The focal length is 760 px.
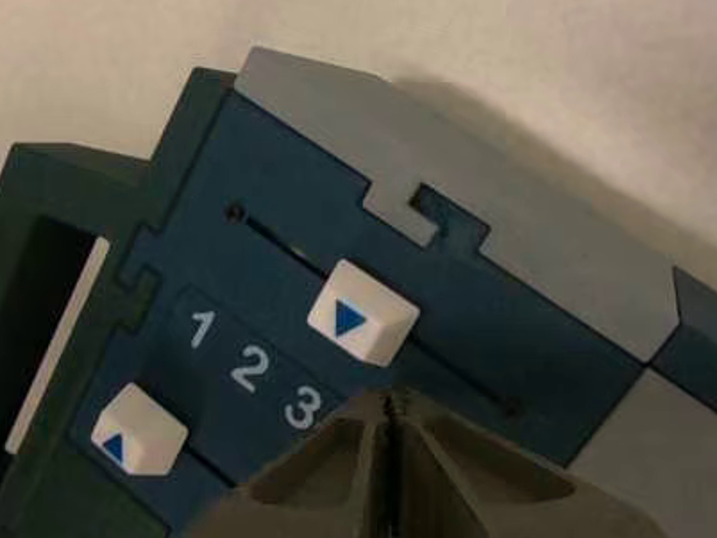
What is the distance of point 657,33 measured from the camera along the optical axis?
20.9 cm

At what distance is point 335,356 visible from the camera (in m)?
0.16

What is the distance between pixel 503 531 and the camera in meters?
0.08

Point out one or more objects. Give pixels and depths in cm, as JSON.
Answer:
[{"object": "top slider", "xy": [363, 311], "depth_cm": 14.1}]

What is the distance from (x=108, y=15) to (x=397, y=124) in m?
0.16

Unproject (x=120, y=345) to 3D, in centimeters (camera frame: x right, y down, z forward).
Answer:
(-5.7, 1.8, 18.0)

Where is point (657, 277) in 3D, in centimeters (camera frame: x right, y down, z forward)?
(6.0, 0.2, 15.4)

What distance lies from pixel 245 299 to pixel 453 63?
0.11 m

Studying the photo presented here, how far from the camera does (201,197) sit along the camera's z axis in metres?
0.17

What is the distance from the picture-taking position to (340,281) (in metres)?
0.14

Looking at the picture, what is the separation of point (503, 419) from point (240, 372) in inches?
2.30

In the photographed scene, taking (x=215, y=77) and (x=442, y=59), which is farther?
(x=442, y=59)

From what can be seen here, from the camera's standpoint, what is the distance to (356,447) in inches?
4.24

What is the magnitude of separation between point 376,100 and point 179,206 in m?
0.05

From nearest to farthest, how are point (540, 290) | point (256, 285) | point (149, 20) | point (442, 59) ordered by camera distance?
point (540, 290), point (256, 285), point (442, 59), point (149, 20)

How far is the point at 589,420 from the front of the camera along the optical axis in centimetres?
14.3

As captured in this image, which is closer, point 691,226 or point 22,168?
point 22,168

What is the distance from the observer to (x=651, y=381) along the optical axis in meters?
0.14
